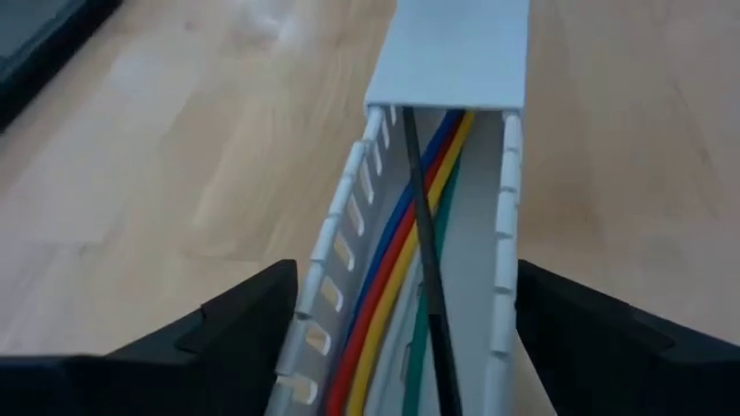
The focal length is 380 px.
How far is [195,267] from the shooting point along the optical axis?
0.151m

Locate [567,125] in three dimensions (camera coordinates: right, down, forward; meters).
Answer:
(0.085, -0.038, 0.162)

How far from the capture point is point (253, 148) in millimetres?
188

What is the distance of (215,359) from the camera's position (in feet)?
0.204

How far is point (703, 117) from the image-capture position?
0.152m

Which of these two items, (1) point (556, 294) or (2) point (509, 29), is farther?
(2) point (509, 29)

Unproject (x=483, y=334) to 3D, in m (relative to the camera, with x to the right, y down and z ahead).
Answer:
(0.033, 0.037, 0.111)

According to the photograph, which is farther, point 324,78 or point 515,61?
point 324,78

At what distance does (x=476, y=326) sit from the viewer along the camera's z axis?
0.113 meters

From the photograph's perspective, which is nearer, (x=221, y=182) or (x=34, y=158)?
(x=221, y=182)

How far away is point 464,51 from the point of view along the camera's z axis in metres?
0.127

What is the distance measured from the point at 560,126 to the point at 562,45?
0.061m

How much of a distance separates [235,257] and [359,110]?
94 millimetres

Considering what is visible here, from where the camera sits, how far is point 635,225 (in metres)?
0.130

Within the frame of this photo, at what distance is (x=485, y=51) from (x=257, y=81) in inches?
5.73

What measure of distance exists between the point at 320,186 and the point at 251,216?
0.107ft

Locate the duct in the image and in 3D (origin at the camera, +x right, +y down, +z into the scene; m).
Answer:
[450,58], at (0.026, -0.052, 0.126)

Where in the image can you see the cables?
(393,266)

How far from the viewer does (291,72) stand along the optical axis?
22.1cm
